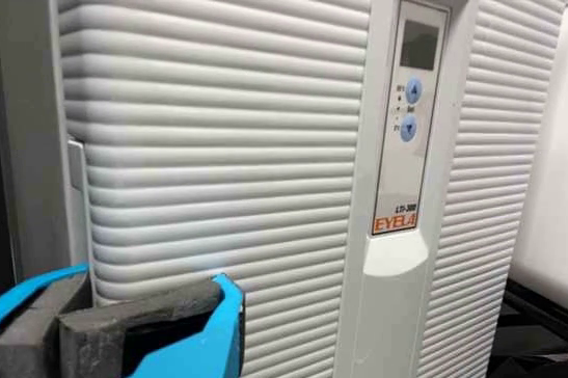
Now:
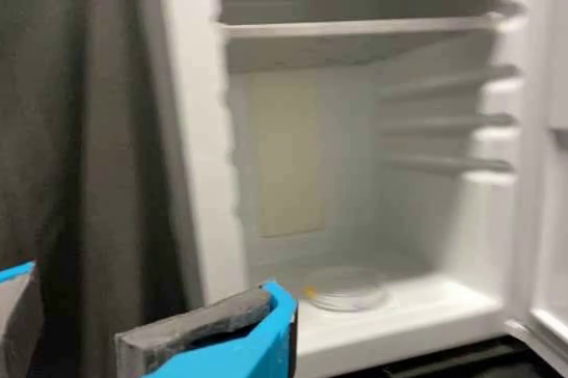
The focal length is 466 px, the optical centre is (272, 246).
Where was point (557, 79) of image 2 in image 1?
[521, 172]
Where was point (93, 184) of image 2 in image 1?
out of view
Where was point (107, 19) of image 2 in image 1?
out of view
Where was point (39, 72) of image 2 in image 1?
out of view
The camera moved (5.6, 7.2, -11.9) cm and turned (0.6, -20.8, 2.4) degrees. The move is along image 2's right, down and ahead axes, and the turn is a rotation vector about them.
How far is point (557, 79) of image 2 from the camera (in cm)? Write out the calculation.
Same point in image 1: (521, 172)
Lens distortion: small
Corrected for the turn = (521, 172) rotated by (-0.6, 20.8, -2.4) degrees = (800, 135)
Disparity in x = 800 − 557 = 243 px
Pixels from centre = 800 − 272 = 528 px
Depth = (focal length × move right − pixels from centre × move ahead) / disparity = (466 × 5.6 − 528 × (-11.9)) / 243 = (2609.6 − (-6283.2)) / 243 = 8892.8 / 243 = 36.6 cm
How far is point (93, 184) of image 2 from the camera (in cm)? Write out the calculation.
Same point in image 1: out of view, so can't triangulate
Estimated depth ≈ 56.7 cm
